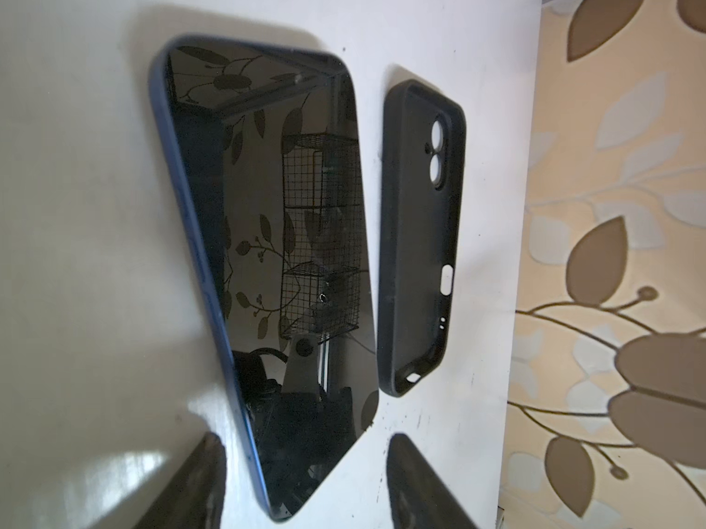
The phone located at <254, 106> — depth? about 8.6 cm
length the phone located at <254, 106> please about 14.8 cm
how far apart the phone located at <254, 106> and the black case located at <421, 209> about 11.8 cm
